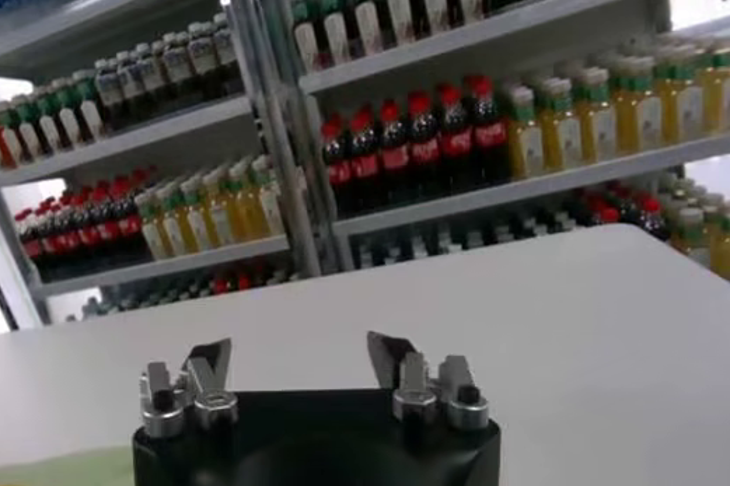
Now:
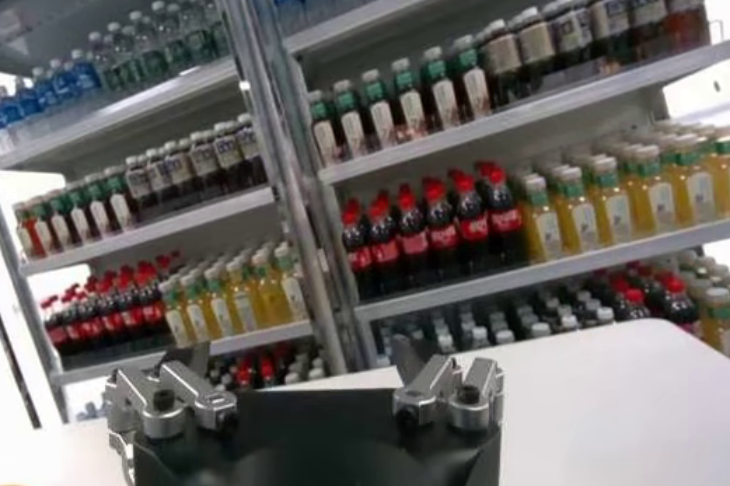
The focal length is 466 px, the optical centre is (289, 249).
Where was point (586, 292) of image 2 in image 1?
[564, 212]
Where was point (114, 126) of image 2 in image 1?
[81, 25]
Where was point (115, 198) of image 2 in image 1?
[85, 105]
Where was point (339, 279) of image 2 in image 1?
[318, 193]
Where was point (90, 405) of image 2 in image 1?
[71, 317]
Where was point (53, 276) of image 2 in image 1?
[27, 189]
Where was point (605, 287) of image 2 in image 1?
[583, 207]
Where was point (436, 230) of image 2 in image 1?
[418, 144]
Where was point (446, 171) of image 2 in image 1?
[433, 82]
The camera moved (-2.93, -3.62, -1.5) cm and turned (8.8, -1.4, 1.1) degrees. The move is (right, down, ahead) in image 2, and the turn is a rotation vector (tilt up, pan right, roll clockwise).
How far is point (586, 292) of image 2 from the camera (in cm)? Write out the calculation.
In image 1: (564, 212)
Lens distortion: small
Without the rotation = (564, 212) rotated by (-8.8, 1.4, -1.1) degrees = (579, 278)
Shift in y = 278 - 292 = -14 px
Pixels from centre = 278 - 249 = 29 px
Depth = (focal length * move down - pixels from centre * move ahead) / shift = (466 * (-3.62) - 29 * (-1.5)) / (-14) = (-1686.92 - (-43.5)) / (-14) = -1643.42 / (-14) = 117.4 cm
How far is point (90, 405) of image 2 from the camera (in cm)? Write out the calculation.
In image 1: (71, 317)
Lens distortion: small
Without the rotation = (71, 317) rotated by (-8.8, 1.4, -1.1) degrees = (79, 395)
Shift in x = 79 - 90 = -11 px
Pixels from centre = 79 - 289 = -210 px
Depth = (focal length * move right - pixels from centre * move ahead) / shift = (466 * (-2.93) - (-210) * (-1.5)) / (-11) = (-1365.38 - 315) / (-11) = -1680.38 / (-11) = 152.8 cm
